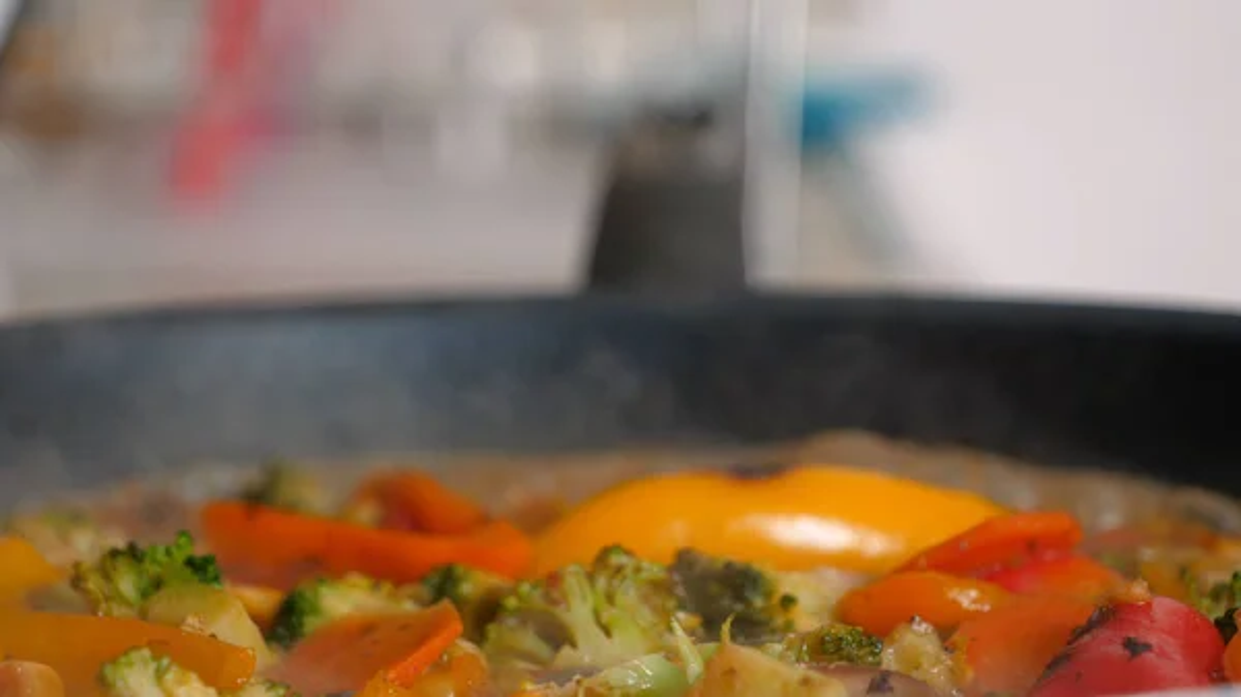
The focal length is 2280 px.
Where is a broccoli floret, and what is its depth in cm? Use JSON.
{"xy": [586, 615], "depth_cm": 33.0}
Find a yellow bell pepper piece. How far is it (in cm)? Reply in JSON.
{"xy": [768, 520], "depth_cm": 37.3}
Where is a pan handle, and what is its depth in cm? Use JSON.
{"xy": [671, 209], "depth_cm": 54.8}
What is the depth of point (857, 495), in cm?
37.9
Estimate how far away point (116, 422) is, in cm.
43.5
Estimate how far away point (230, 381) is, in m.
0.44
